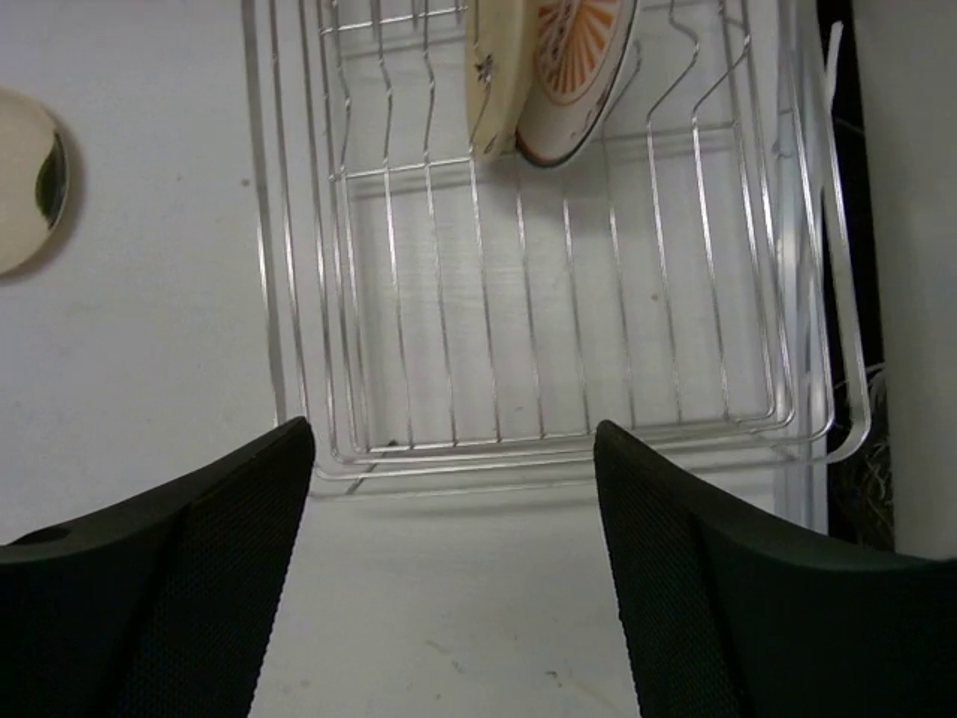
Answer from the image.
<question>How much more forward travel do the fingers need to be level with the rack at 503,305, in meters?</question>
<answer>0.22</answer>
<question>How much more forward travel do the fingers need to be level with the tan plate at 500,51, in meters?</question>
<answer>0.25</answer>
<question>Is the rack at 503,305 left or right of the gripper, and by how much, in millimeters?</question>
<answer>22 to the right</answer>
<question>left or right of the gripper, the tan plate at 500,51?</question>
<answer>right</answer>
